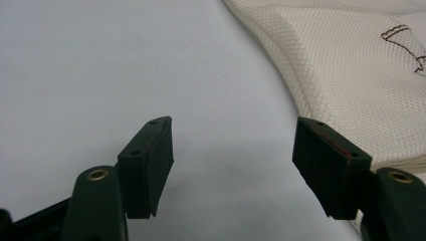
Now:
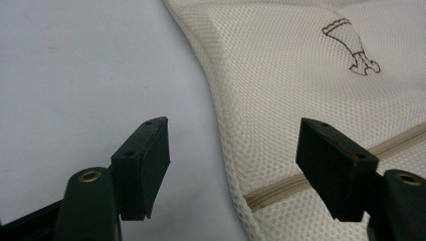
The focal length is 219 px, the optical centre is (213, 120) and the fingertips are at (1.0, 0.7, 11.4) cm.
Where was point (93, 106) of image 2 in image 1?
[180, 88]
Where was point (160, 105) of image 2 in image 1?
[239, 92]
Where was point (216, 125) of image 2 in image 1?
[294, 112]
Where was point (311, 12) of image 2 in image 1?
[371, 18]
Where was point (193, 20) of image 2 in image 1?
[265, 18]
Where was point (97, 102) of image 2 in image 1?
[183, 85]
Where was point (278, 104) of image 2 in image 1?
[352, 98]
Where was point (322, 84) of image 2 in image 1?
[390, 83]
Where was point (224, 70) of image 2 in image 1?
[306, 65]
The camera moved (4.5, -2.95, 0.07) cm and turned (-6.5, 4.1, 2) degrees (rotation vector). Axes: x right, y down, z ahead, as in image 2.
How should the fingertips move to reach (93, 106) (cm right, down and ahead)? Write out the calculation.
Match in image 1: (180, 88)
Lens distortion: small
Corrected for the turn = (180, 88) rotated by (6.5, -4.1, -2) degrees = (161, 63)
Shift in x = 161 − 93 = 68 px
Pixels from centre = 161 − 213 = -52 px
Depth = (focal length × move right − pixels from centre × move ahead) / shift = (219 × 4.5 − (-52) × 0.07) / 68 = (985.5 − (-3.64)) / 68 = 989.14 / 68 = 14.5 cm
Right of the camera = (x − centre x) × depth / focal length = (93 − 213) × 14.5 / 219 = -7.9 cm
Down from the camera = (y − centre y) × depth / focal length = (106 − 120) × 14.5 / 219 = -0.9 cm
Offset = (right, down, depth) − fingertips = (-7.9, -0.9, 14.5) − (1.0, 0.7, 11.4) = (-8.9, -1.6, 3.1) cm
If I closed now, would that point be between the fingertips? no
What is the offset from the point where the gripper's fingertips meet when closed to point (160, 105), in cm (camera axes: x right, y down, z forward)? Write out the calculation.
Match in image 1: (239, 92)
Lens distortion: small
Corrected for the turn = (239, 92) rotated by (6.5, -4.1, -2) degrees = (222, 66)
Shift in x = 222 − 160 = 62 px
Pixels from centre = 222 − 213 = 9 px
Depth = (focal length × move right − pixels from centre × move ahead) / shift = (219 × 4.5 − 9 × 0.07) / 62 = (985.5 − 0.63) / 62 = 984.87 / 62 = 15.9 cm
Right of the camera = (x − centre x) × depth / focal length = (160 − 213) × 15.9 / 219 = -3.8 cm
Down from the camera = (y − centre y) × depth / focal length = (105 − 120) × 15.9 / 219 = -1.1 cm
Offset = (right, down, depth) − fingertips = (-3.8, -1.1, 15.9) − (1.0, 0.7, 11.4) = (-4.8, -1.8, 4.5) cm
If I closed now, would that point be between the fingertips? no
